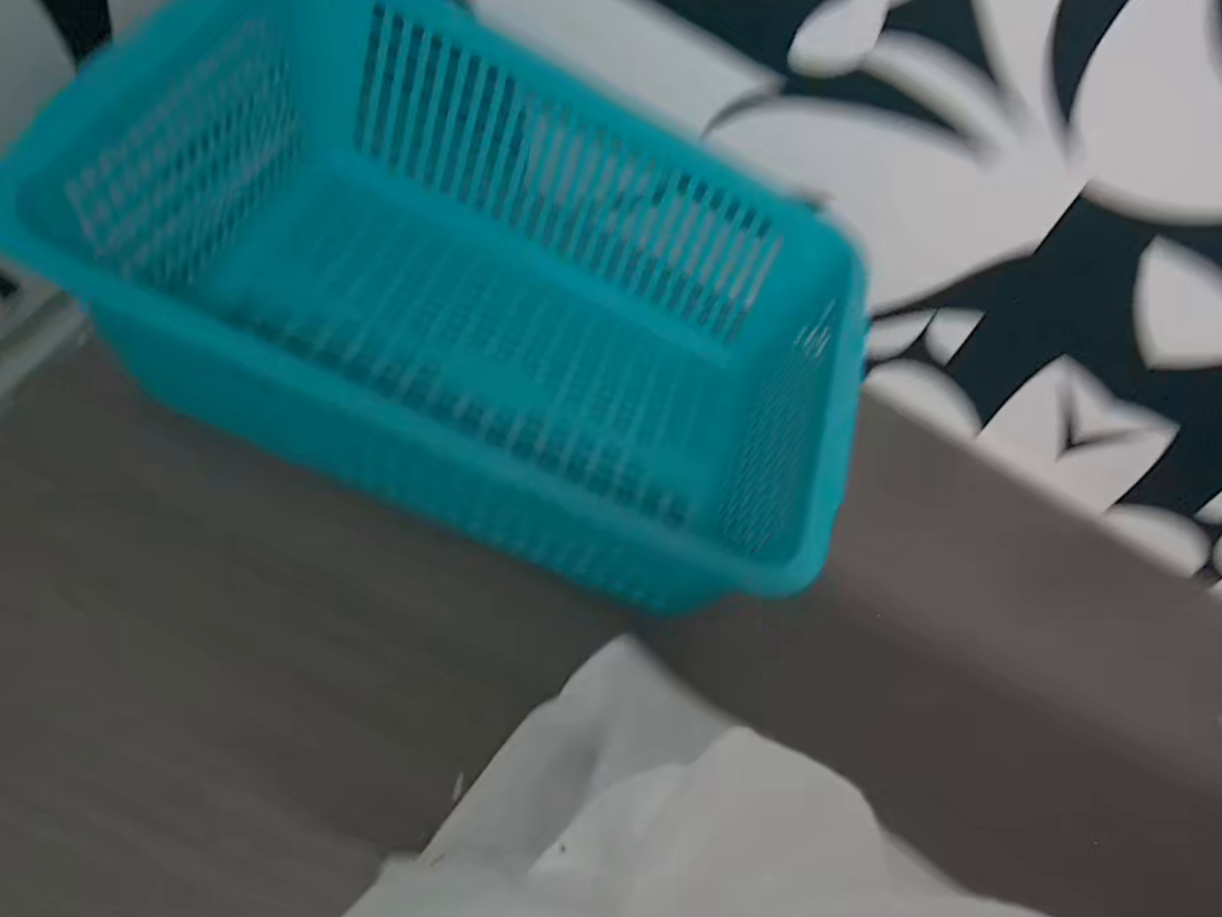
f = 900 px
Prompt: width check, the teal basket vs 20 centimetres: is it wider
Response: Yes.

